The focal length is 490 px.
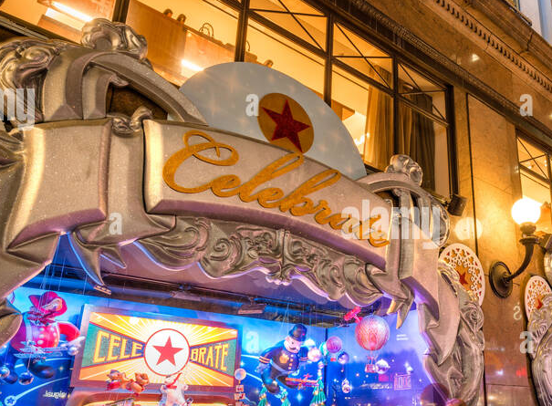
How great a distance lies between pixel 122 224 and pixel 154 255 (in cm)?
34

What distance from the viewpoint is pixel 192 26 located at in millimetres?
8334

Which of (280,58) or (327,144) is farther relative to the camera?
(280,58)

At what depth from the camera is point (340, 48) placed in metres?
7.44

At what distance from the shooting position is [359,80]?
304 inches

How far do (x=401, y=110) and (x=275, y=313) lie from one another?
3.50 metres

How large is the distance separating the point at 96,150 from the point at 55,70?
791mm

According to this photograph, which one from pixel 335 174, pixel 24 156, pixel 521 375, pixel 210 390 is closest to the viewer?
pixel 24 156

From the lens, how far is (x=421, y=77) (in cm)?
766

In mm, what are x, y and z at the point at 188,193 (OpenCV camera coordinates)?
(-649, -47, 4275)

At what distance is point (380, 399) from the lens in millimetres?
6992

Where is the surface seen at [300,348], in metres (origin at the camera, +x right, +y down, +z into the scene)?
(0.42, 2.33, 7.79)

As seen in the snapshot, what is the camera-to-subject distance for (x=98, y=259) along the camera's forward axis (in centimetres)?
412

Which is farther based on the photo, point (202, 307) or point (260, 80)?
point (202, 307)

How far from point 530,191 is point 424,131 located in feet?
9.92

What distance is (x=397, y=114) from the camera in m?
7.10

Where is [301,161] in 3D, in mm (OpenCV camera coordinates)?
(283, -383, 4865)

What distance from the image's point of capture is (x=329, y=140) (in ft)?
18.3

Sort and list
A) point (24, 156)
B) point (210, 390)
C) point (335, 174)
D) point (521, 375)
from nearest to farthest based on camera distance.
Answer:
point (24, 156)
point (335, 174)
point (521, 375)
point (210, 390)

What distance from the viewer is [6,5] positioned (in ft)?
26.9

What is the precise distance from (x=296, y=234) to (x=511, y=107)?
5.78 meters

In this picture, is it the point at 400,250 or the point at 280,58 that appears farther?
the point at 280,58

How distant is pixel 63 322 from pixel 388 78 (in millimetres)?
5587
